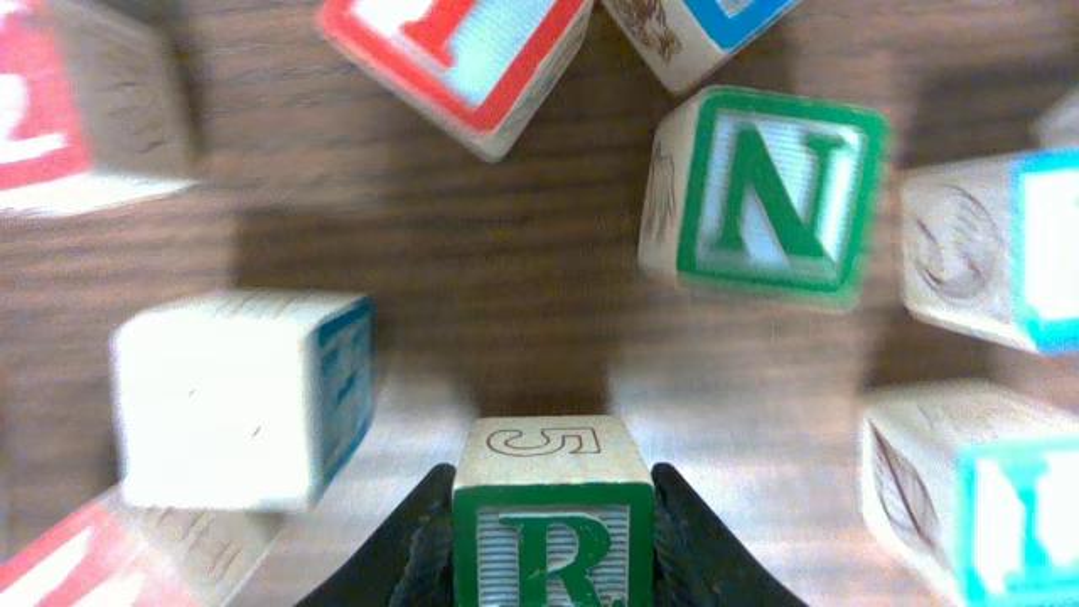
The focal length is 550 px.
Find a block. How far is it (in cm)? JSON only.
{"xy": [552, 483], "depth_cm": 7.7}
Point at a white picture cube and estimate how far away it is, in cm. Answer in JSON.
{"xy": [95, 132], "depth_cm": 8.4}
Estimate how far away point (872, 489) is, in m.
0.12
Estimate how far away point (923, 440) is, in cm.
10.0
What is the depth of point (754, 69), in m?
0.11
